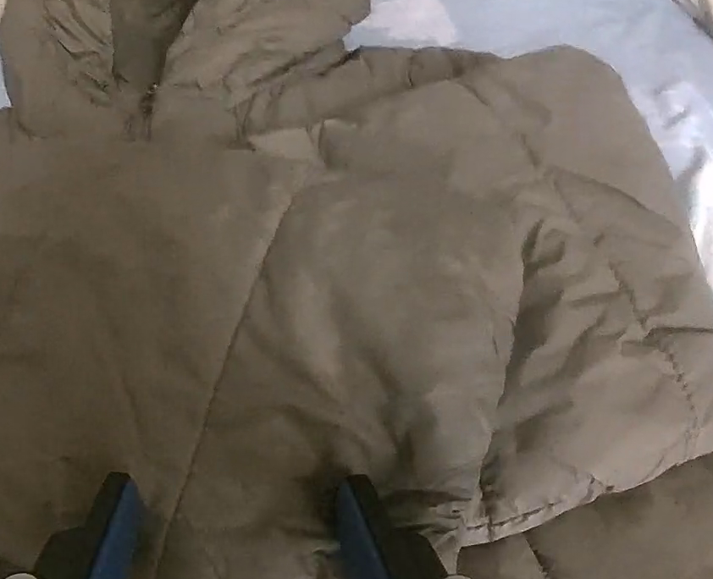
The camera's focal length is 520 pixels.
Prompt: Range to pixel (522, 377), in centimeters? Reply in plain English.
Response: Looking through the camera, pixel (522, 377) is about 15.0 centimeters away.

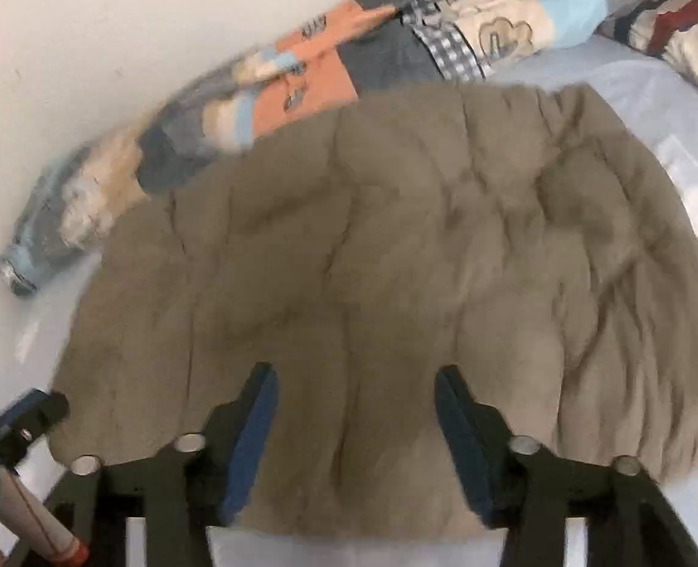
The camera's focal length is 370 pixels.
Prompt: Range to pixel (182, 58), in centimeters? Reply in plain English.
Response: Looking through the camera, pixel (182, 58) is about 84.3 centimeters away.

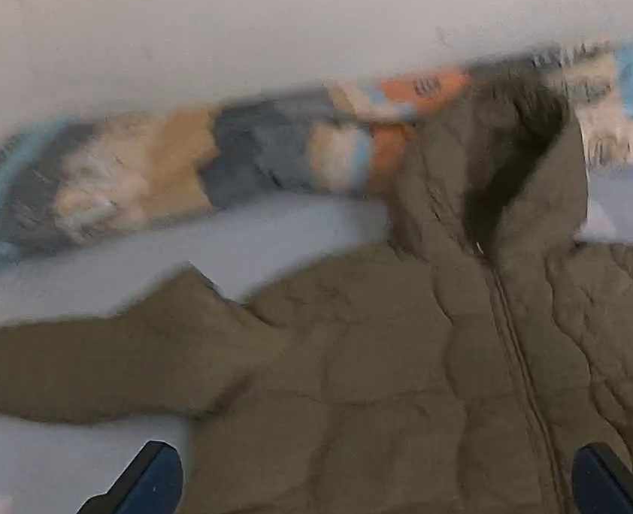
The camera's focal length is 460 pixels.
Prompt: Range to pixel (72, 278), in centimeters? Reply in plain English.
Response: Looking through the camera, pixel (72, 278) is about 71.3 centimeters away.

